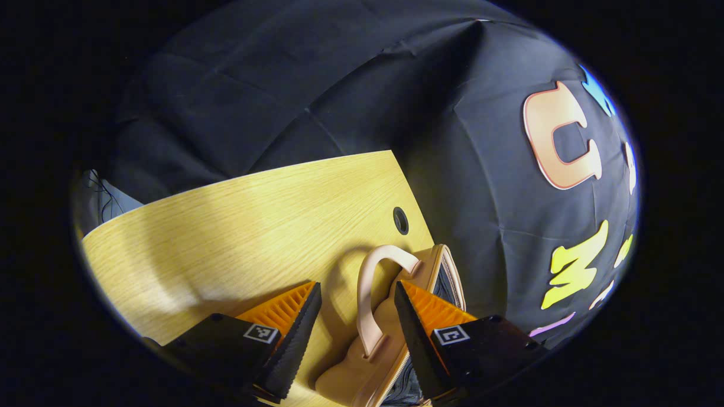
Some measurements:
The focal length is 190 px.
Is the pale yellow wood-grain bench seen at [242, 226] less than 60 mm from the camera?
Answer:
Nope
dist the pale yellow wood-grain bench seen at [242, 226] to the spot at pixel [337, 110]?
Answer:
412 mm
What distance is the spot at pixel [332, 302] from the camera at?
Answer:
138 mm
Along the viewing direction, how far away is the spot at pixel [282, 295]?
Answer:
97 mm
Tell me how far into the scene the spot at pixel [224, 103] sits, measured from the camera.
Answer:
264 mm
Can you tell if the spot at pixel [288, 299] is closer to the camera than the spot at pixel [380, 66]?
Answer:
Yep
How far into the scene is the spot at pixel [337, 110], counting from the camera?
Answer:
408 mm
